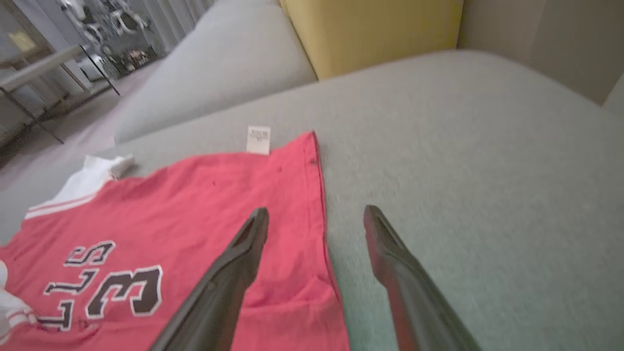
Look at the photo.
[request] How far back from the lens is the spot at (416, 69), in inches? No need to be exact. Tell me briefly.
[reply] The range from the camera to the spot at (416, 69) is 15 in.
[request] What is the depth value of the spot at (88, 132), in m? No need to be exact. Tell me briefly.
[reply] The spot at (88, 132) lies at roughly 1.65 m from the camera.
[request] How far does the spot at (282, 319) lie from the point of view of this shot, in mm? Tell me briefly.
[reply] From the viewpoint of this photo, the spot at (282, 319) is 163 mm away.
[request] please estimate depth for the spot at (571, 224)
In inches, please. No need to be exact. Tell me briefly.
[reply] The camera sees the spot at (571, 224) at a depth of 7 in.
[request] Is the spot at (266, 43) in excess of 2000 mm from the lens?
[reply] no
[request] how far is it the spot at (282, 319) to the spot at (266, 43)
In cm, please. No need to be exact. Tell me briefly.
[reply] The spot at (282, 319) and the spot at (266, 43) sit about 79 cm from each other.
